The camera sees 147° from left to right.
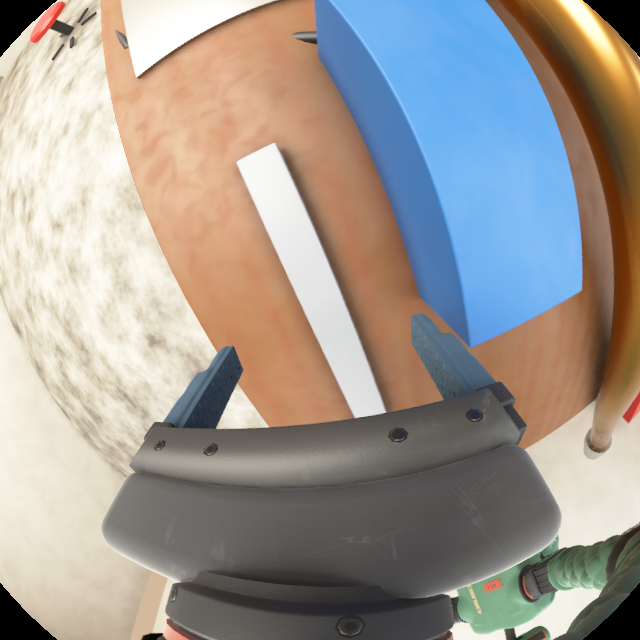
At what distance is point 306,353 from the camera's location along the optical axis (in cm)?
27.9

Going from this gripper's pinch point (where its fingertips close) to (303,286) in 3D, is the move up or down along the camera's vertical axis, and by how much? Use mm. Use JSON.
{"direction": "up", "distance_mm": 47}

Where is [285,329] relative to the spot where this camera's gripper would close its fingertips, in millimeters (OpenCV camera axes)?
(-38, -5, 116)

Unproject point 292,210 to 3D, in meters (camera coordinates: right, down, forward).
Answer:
(-0.024, -0.095, 0.202)

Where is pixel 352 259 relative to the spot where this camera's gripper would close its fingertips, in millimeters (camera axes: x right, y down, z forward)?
(30, -74, 84)

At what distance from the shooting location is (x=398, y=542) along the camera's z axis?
2.9 centimetres

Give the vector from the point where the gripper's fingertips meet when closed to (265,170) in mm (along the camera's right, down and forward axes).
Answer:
(-49, -146, 36)

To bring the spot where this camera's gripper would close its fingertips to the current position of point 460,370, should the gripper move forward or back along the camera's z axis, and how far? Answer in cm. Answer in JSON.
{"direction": "back", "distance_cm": 6.6}

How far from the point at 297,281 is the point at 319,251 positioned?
0.113 ft

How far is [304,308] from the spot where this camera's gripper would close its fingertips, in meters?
0.092

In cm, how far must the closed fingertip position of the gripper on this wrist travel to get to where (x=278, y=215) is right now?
12.5

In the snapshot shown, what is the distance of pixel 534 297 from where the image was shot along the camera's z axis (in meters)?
0.131

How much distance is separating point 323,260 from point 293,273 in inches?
1.18

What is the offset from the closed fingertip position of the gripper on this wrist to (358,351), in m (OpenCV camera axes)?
(0.039, 0.017, 0.104)

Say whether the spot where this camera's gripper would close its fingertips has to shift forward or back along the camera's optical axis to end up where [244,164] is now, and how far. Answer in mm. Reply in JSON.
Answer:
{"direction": "forward", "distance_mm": 33}

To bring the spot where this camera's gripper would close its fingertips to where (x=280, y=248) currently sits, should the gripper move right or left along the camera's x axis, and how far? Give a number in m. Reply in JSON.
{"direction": "left", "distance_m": 0.037}

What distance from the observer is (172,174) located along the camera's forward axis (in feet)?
0.656

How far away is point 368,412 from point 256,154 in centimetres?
30.5

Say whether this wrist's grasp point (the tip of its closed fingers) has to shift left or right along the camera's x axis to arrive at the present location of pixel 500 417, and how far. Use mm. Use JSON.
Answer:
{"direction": "right", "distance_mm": 44}

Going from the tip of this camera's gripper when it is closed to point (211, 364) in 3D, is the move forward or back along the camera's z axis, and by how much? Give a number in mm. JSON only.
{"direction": "back", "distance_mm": 18}
